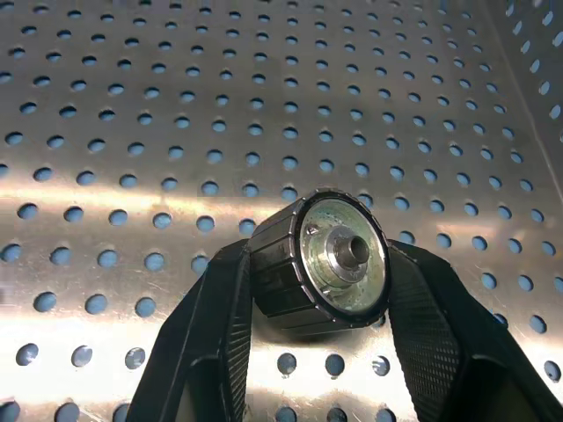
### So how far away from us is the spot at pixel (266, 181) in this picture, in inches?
6.3

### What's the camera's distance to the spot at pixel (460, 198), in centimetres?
17.4

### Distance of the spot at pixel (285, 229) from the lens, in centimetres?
9.4

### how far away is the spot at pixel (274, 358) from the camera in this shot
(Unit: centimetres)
12.1

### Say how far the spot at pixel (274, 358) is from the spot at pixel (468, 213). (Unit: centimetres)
12.0

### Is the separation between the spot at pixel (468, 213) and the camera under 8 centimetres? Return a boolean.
false

